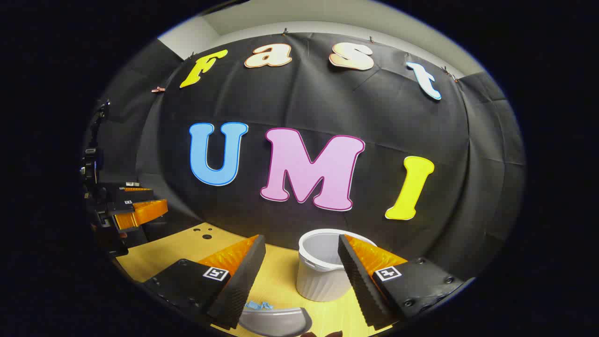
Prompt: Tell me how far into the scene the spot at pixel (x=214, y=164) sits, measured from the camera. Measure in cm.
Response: 55.3 cm

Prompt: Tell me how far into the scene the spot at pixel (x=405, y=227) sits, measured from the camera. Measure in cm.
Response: 47.9 cm

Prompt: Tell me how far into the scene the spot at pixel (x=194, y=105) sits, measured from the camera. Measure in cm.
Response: 50.3 cm

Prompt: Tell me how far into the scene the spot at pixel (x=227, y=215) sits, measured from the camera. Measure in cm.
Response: 59.5 cm

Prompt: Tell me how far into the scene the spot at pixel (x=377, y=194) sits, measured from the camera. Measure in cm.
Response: 47.4 cm

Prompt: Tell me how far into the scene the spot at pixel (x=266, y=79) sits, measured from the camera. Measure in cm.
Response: 44.9 cm

